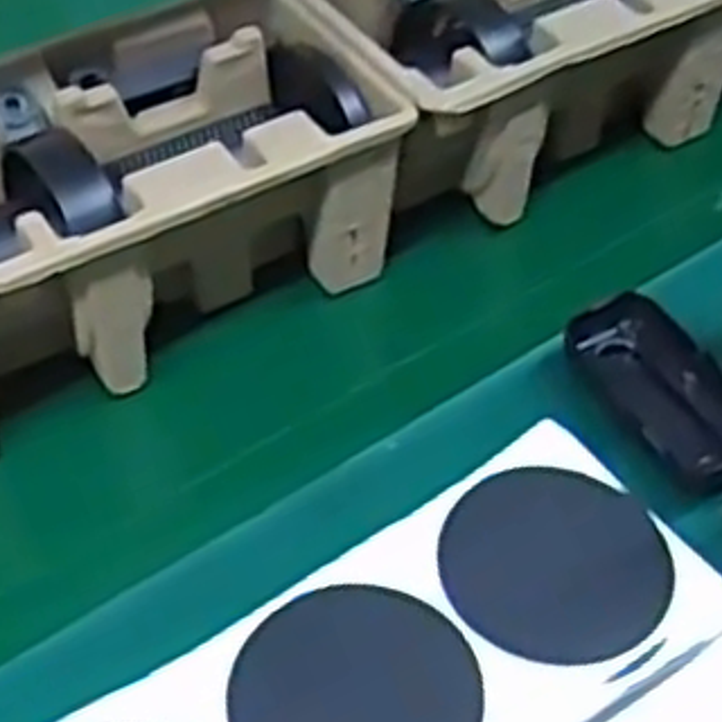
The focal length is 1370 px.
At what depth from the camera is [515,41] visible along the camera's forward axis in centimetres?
70.5

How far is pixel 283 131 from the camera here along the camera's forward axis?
24.68 inches

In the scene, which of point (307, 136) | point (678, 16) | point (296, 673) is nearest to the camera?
point (296, 673)

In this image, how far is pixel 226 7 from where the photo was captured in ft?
2.351

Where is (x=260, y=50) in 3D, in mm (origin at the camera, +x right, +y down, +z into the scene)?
(-49, -154, 692)

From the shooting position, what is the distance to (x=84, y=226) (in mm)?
615

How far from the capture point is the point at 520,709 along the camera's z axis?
515mm

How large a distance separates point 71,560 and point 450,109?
0.943 feet

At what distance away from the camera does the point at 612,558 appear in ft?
1.853

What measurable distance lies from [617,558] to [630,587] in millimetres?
13

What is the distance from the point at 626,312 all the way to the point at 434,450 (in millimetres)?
117

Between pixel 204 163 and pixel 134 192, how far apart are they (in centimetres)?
3.5

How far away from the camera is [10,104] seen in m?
0.653

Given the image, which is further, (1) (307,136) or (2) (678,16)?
(2) (678,16)

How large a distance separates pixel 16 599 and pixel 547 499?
270 mm

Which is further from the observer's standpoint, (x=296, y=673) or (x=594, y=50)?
(x=594, y=50)

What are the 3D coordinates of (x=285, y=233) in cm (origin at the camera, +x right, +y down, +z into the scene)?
(-3.8, -6.5, 71.0)

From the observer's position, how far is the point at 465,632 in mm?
530

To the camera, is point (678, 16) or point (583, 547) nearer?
point (583, 547)

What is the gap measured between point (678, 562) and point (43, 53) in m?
0.382

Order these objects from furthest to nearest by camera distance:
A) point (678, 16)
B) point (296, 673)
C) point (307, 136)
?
point (678, 16), point (307, 136), point (296, 673)

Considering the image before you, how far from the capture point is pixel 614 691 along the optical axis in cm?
51.4

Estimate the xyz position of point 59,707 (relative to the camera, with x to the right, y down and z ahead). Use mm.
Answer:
(-130, 150, 595)
